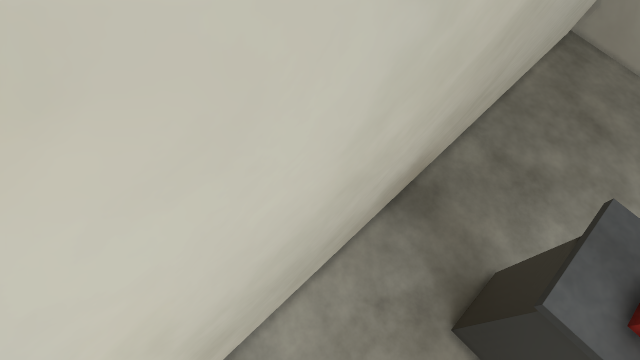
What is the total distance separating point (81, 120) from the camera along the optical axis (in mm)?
197

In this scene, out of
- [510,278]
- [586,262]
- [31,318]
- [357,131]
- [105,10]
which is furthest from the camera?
[510,278]

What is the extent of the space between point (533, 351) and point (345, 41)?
1382mm

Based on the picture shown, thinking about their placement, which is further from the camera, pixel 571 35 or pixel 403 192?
pixel 571 35

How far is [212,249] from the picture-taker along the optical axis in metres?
0.49

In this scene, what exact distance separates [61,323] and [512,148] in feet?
7.60

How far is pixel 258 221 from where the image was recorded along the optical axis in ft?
1.79

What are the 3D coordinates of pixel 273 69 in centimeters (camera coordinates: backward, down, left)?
(-29.3, -8.6, 3.6)

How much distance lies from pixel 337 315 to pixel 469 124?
129.2cm

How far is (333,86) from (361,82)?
0.211ft

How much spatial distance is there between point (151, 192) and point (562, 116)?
2669mm

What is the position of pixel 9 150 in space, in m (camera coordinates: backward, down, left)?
(-0.179, -0.014, 0.148)

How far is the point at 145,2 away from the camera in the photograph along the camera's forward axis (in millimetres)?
176

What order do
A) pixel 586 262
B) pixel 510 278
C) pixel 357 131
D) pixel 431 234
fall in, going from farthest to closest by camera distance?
pixel 431 234 → pixel 510 278 → pixel 586 262 → pixel 357 131

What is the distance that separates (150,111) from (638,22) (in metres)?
3.24

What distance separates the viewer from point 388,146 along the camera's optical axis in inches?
33.71

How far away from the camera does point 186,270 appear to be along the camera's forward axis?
472mm

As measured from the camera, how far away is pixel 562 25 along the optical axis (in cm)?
194.4

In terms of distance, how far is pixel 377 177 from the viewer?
1064 mm

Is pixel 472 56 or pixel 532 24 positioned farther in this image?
pixel 532 24

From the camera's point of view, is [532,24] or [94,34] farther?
[532,24]

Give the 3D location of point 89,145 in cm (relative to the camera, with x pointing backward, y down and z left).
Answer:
(-21.3, -2.0, 13.0)

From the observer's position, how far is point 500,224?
195.6 centimetres
